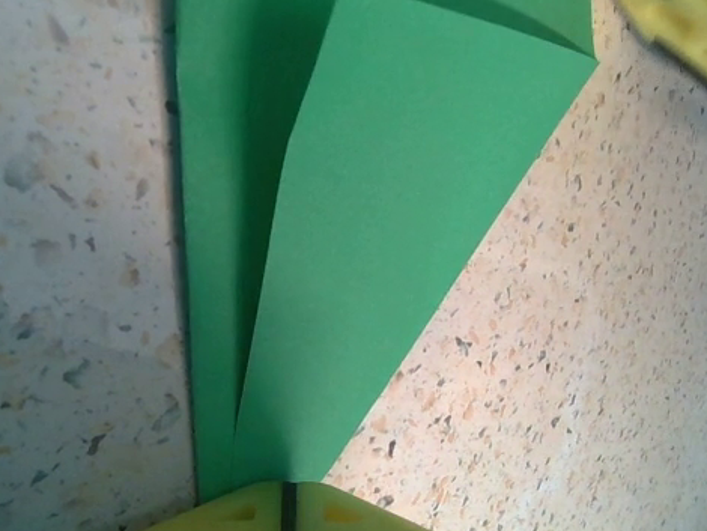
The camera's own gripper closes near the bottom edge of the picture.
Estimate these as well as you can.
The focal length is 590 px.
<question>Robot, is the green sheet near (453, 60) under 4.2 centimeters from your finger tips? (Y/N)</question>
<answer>N</answer>
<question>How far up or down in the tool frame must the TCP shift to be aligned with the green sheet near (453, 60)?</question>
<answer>6.5 centimeters up</answer>
